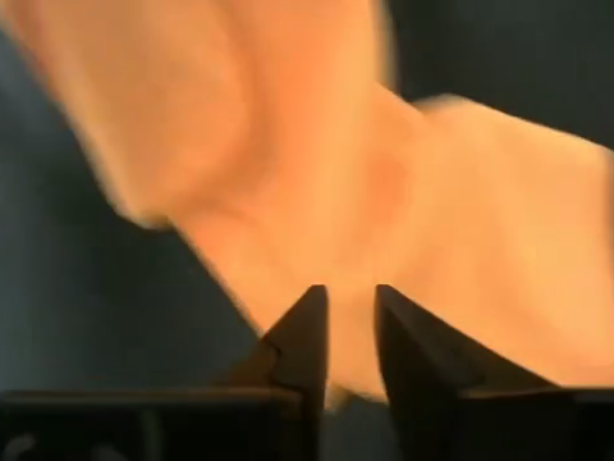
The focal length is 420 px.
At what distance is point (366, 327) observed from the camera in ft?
0.54

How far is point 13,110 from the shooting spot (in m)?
0.33

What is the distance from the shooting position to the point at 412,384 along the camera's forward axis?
0.07m

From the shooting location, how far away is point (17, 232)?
27.0 cm

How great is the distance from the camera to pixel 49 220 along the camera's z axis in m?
0.27

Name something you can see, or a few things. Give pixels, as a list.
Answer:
- towel [479, 243]

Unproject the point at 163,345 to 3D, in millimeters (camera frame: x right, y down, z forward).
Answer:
(-72, 58, 208)

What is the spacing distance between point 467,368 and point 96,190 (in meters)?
0.26

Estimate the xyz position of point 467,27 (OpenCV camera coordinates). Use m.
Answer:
(0.091, -0.114, 0.231)

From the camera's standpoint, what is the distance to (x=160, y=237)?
0.24 m

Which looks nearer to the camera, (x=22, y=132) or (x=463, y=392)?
(x=463, y=392)

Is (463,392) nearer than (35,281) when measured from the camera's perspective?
Yes

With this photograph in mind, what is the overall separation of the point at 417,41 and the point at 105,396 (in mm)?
249

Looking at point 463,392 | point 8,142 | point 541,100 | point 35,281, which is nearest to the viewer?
point 463,392

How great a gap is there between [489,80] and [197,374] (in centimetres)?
20.8

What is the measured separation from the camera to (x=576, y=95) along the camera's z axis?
19.4 centimetres

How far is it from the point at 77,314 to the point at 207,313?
0.08 m

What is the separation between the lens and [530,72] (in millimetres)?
208
